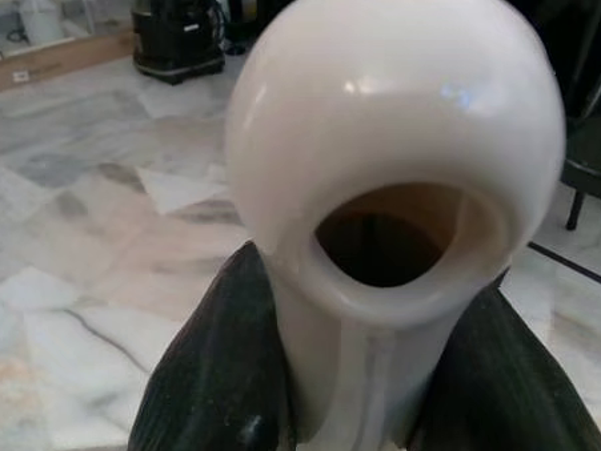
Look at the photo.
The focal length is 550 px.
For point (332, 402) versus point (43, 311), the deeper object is point (43, 311).
